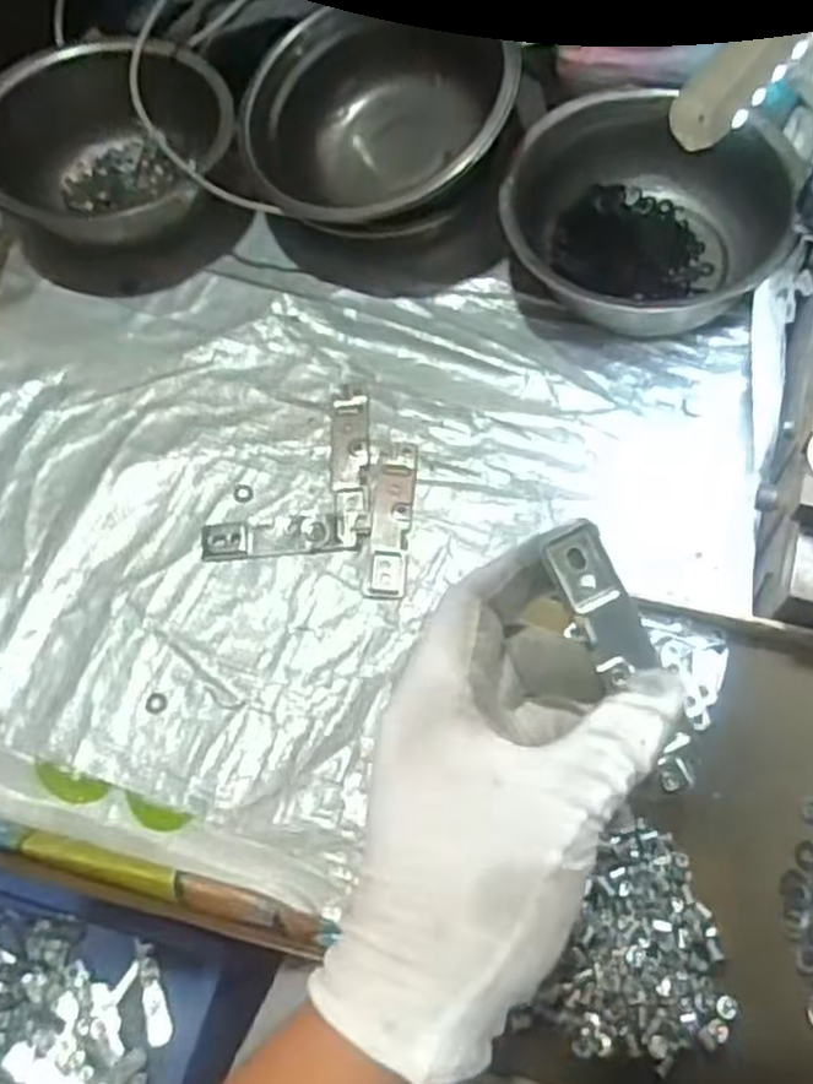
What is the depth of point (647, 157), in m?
0.484
